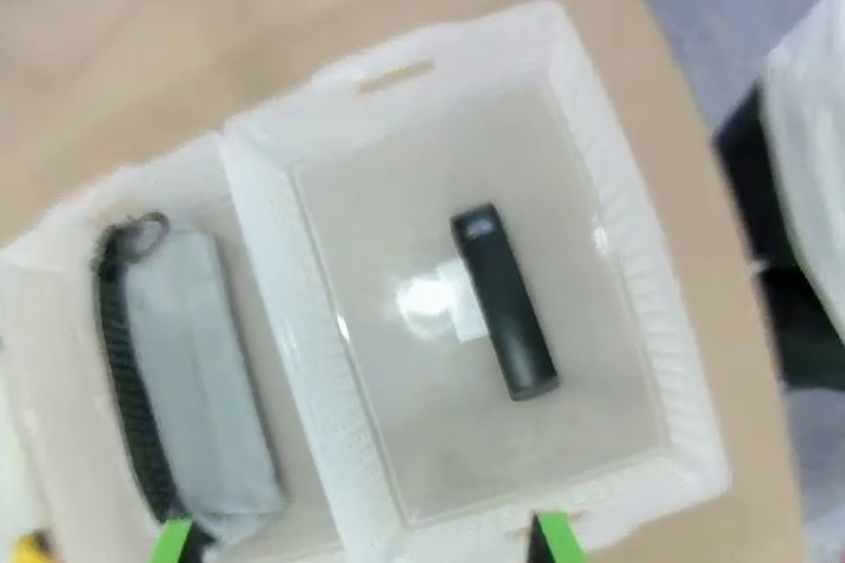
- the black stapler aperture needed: 2.9 centimeters
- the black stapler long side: 11.2 centimeters
